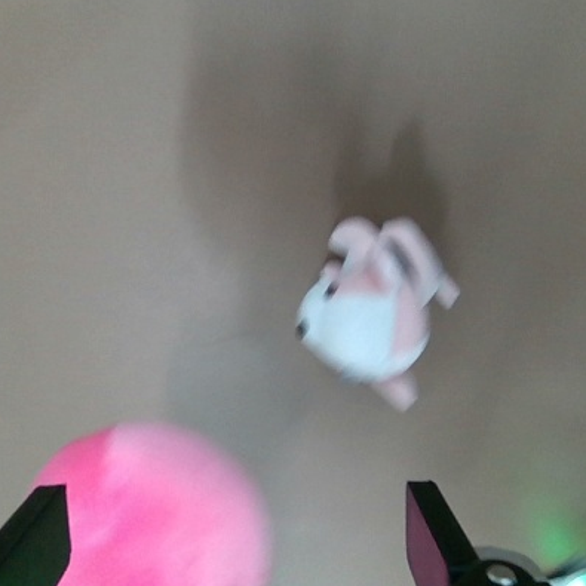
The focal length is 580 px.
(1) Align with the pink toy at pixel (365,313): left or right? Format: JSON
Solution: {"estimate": "right"}
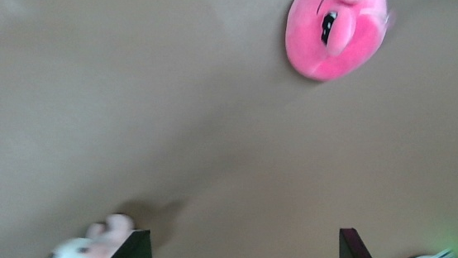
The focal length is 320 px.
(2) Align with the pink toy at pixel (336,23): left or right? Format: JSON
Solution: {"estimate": "right"}
